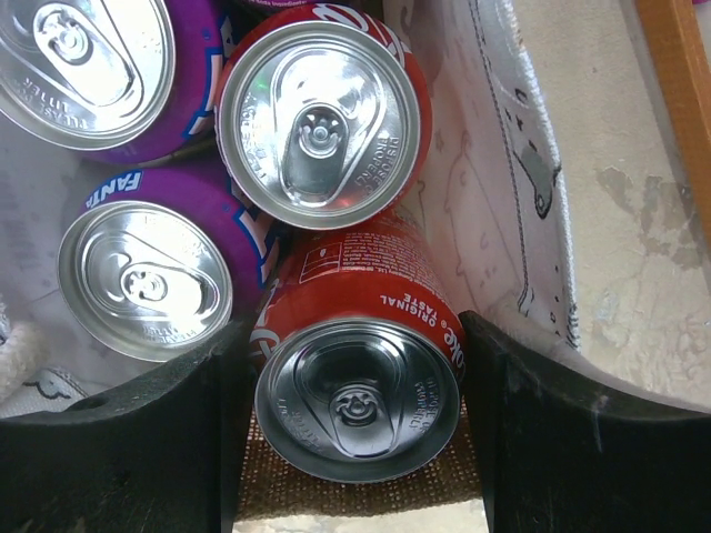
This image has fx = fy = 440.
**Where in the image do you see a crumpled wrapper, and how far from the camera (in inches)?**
I can't tell, because I don't see any crumpled wrapper.

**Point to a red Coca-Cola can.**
356,378

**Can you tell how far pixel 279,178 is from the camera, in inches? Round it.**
It's roughly 5 in from the lens.

